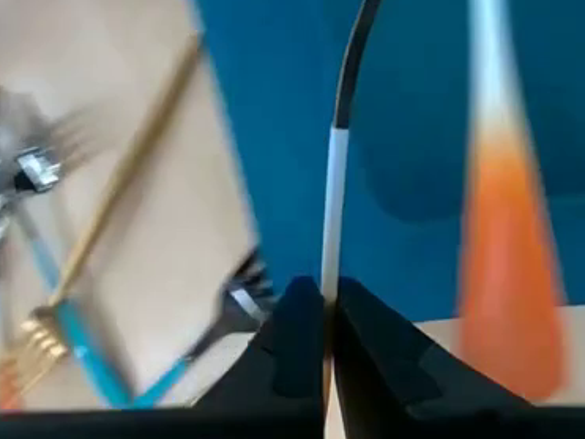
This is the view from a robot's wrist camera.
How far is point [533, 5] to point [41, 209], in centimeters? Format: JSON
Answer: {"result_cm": 22.7}
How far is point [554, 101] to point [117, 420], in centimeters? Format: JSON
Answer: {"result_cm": 15.6}
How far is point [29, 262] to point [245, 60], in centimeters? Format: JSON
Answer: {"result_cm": 19.4}
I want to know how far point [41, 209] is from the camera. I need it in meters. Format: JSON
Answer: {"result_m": 0.253}
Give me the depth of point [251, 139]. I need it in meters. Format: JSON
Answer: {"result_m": 0.129}
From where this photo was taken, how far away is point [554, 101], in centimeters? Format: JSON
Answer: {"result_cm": 15.4}
